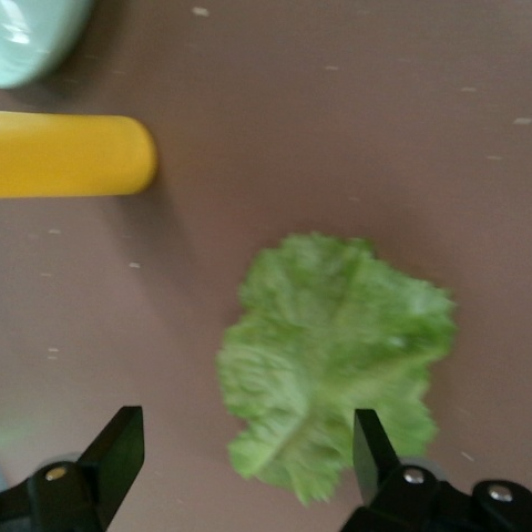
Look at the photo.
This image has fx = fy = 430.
[request] On which side of the lettuce leaf at <337, 335> does the gripper appear in the picture, right or left?
[reply] left
[request] Please state whether the blue plate at <2, 43> is down or up from the lettuce leaf at <337, 335> in the image frame.
[reply] up
[request] In this photo, is the gripper on the right or the left side of the blue plate at <2, 43>?
[reply] right
[request] depth check: moving the lettuce leaf at <337, 335> to the blue plate at <2, 43>, does it go closer to the camera or farther from it?
[reply] farther
